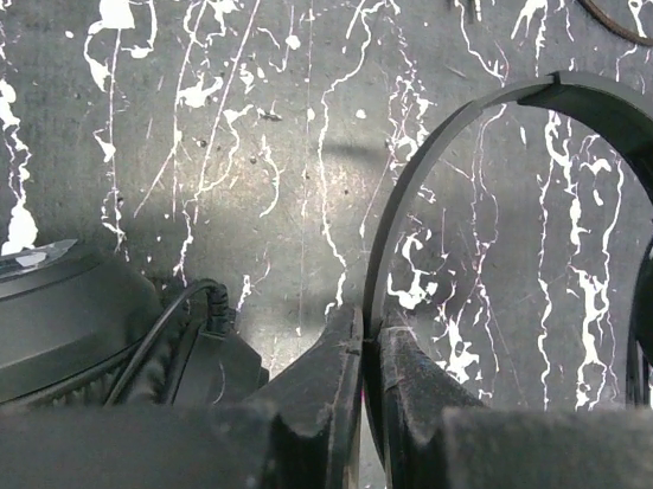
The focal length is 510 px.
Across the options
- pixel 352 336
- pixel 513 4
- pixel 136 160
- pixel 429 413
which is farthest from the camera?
pixel 513 4

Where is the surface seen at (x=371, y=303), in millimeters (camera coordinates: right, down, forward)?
(12, 15, 132)

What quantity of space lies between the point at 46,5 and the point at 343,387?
0.231m

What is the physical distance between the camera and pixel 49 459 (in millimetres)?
33

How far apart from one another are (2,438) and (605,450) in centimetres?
3.8

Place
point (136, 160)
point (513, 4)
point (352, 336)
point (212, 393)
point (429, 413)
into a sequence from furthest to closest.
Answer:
point (513, 4)
point (136, 160)
point (212, 393)
point (352, 336)
point (429, 413)

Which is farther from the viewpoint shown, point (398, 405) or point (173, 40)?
point (173, 40)

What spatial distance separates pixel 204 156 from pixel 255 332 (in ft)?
0.296

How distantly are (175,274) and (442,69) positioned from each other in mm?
179

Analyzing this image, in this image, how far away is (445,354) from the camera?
0.294 m

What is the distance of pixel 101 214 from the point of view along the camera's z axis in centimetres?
24.5

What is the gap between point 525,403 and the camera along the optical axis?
0.310m

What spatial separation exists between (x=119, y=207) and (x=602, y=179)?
283 millimetres

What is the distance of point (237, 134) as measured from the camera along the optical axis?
0.258 metres

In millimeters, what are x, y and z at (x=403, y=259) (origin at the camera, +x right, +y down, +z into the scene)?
(43, 9, 283)

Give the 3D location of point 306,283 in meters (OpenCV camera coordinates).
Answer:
(-0.010, 0.021, 0.271)

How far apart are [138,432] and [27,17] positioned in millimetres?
255

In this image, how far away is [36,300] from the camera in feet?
0.530

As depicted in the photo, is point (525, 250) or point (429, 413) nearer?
point (429, 413)

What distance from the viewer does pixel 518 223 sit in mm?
301

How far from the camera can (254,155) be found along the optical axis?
0.261 meters

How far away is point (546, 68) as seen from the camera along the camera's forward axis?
0.982 ft
